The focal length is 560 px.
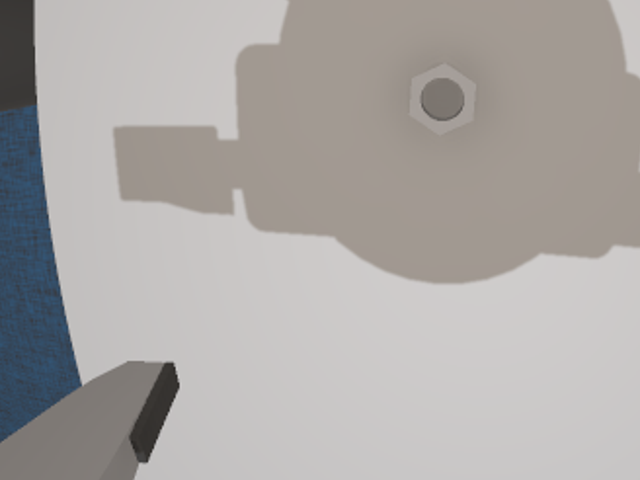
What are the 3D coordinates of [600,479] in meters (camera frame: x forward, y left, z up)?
(0.166, -0.098, -0.085)

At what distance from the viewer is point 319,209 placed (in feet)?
0.519

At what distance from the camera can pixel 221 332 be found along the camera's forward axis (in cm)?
17.9

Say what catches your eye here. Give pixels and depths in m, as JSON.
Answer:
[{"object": "nut", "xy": [434, 121], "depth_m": 0.135}]

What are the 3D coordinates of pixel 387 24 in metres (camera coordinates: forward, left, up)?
(0.138, -0.017, 0.057)

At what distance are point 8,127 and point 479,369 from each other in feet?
3.433

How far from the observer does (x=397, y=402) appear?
0.173 meters

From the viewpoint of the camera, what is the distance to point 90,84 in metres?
0.162

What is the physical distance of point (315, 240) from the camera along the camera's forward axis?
0.162 meters

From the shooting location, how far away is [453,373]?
16.5 cm

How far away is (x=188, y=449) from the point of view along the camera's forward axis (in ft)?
0.657

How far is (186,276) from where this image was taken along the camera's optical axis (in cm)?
17.5
